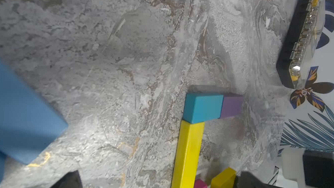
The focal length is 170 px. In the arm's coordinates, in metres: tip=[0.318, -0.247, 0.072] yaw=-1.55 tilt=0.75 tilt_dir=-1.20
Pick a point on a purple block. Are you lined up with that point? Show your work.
Purple block: pixel (232, 104)
Spot straight below the gripper: (111, 138)
Gap right in the image ≈ 0.173 m
Gap up in the image ≈ -0.007 m (measured parallel to the ground, though from here the point appears above the landing spot)
Image right, in the arm's axes = (cos(yaw), sin(yaw)) = (cos(-1.55), sin(-1.55)) = (0.021, -1.000)
Image up, in the arm's axes = (-sin(yaw), cos(yaw)) = (1.000, 0.021)
Move = gap right × image right + gap up × image up = 0.173 × (0.021, -1.000) + (-0.007) × (1.000, 0.021) = (-0.003, -0.173) m
Target = tip + move = (0.318, -0.247) + (-0.003, -0.173) = (0.315, -0.420) m
Distance to move = √((-0.003)² + (-0.173)²) = 0.173 m
Lined up (within 0.02 m)? 0.173 ≥ 0.02, so no
